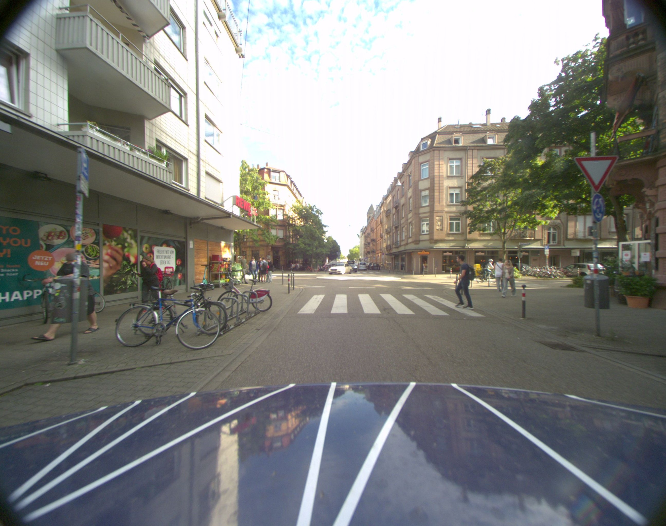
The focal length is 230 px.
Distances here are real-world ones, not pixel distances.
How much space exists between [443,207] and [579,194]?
1468cm

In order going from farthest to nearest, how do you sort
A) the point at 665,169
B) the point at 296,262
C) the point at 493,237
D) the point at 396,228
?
the point at 296,262
the point at 396,228
the point at 493,237
the point at 665,169

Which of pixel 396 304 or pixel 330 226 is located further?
pixel 330 226

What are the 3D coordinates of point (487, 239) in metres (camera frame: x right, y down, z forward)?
(18.43, -3.18, 28.18)

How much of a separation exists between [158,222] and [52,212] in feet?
10.8

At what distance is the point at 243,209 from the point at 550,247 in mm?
31691

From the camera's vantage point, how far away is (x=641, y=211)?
8.60 meters

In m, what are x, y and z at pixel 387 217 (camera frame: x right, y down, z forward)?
(11.29, -10.20, 49.41)

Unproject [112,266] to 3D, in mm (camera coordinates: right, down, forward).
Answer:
(-6751, 35, 7122)

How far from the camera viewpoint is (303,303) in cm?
947

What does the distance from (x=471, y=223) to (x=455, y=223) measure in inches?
129

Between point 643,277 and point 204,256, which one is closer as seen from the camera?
point 643,277

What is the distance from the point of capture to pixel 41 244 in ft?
18.1

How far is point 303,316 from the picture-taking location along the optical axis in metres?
7.26

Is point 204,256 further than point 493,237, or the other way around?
point 493,237

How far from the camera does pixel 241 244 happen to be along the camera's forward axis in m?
37.5

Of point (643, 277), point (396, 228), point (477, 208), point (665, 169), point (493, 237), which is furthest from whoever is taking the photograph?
point (396, 228)

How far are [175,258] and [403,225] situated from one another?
32.9 m

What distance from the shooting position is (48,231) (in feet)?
18.5

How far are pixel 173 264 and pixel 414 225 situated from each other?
2758 cm

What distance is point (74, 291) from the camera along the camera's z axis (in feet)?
11.3

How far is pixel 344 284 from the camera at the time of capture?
15.5 meters

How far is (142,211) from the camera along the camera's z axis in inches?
323
